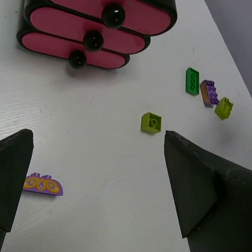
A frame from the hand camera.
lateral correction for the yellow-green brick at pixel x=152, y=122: 94 millimetres to the right
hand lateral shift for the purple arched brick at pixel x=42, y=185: 78 millimetres to the left
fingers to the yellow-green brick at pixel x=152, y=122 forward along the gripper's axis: 190 millimetres
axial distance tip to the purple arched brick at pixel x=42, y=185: 38 millimetres
